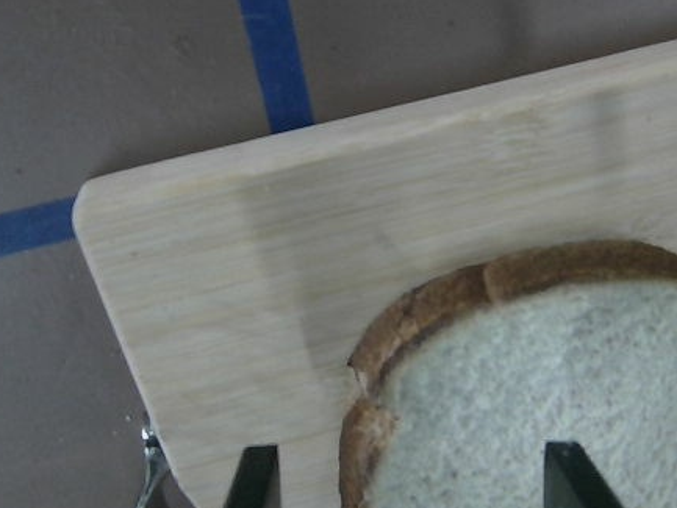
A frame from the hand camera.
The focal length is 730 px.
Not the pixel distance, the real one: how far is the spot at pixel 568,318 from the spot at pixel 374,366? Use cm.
4.5 centimeters.
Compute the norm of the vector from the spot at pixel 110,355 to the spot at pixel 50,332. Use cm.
1.5 centimeters.
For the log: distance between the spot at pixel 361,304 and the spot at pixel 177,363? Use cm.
4.4 centimeters.
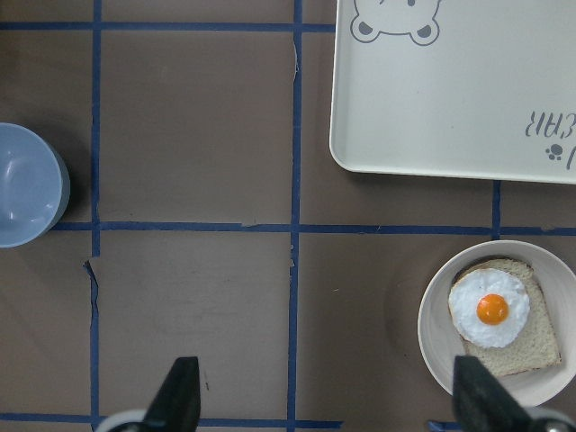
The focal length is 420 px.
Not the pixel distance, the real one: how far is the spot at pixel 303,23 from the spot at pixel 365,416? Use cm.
47.9 centimeters.
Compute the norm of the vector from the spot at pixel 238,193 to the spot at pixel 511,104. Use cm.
34.3 centimeters.
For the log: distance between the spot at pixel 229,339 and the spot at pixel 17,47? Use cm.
43.5 centimeters.
